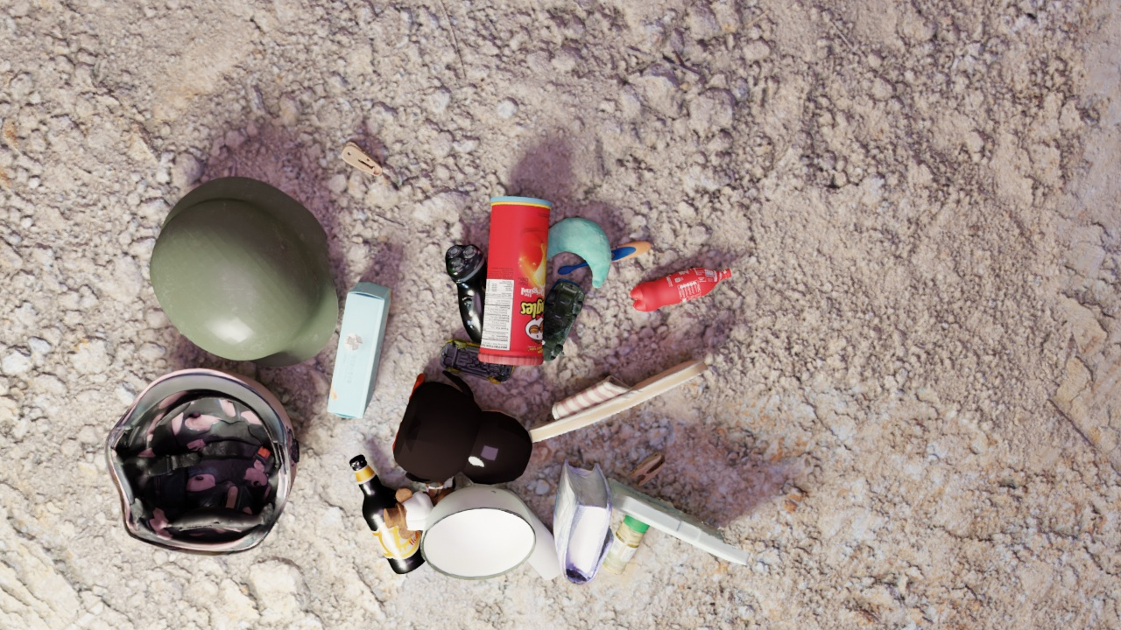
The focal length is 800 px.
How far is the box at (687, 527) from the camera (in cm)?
114.3
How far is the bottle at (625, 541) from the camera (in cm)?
119.8
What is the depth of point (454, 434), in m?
1.023
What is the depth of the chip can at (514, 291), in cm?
105.6
